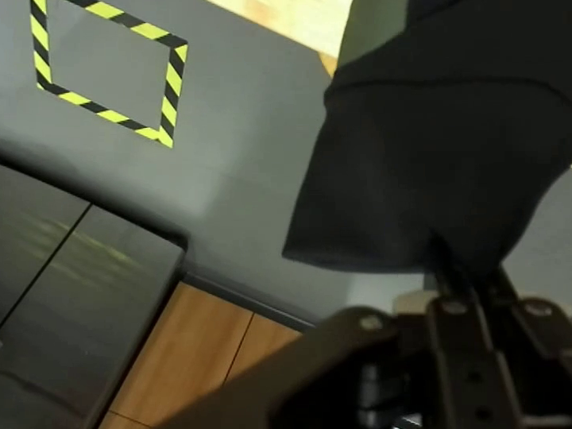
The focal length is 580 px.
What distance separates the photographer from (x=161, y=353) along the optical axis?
2442 millimetres

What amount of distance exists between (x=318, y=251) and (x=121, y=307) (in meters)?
2.232

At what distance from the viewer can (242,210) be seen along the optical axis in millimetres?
2295

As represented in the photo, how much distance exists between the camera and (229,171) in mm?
2139

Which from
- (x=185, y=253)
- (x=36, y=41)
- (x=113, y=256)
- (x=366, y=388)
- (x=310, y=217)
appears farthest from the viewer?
(x=185, y=253)

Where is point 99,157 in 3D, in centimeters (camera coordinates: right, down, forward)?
(-70.1, -21.7, 233.9)

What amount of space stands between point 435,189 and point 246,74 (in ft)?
5.546

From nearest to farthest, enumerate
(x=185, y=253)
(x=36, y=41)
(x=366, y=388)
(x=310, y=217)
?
(x=366, y=388) → (x=310, y=217) → (x=36, y=41) → (x=185, y=253)

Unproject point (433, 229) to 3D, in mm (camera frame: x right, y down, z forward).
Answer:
(40, 4, 155)

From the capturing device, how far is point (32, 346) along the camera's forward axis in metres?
2.103

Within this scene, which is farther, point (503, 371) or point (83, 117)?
point (83, 117)

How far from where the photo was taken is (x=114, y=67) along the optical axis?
1.945m

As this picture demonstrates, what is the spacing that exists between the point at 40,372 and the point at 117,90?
977 mm

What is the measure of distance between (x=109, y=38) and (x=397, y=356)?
1.906 meters

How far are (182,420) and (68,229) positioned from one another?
96.57 inches

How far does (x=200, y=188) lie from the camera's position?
2278mm

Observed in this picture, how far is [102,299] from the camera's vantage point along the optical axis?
2.281 metres

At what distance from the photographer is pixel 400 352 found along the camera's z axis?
0.384 ft

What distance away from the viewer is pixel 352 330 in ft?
0.373

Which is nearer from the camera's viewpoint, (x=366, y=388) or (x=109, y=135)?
(x=366, y=388)

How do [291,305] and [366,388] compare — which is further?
[291,305]

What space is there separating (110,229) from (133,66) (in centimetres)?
78.7

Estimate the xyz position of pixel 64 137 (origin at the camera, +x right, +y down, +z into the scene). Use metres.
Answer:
(-0.819, -0.291, 2.317)
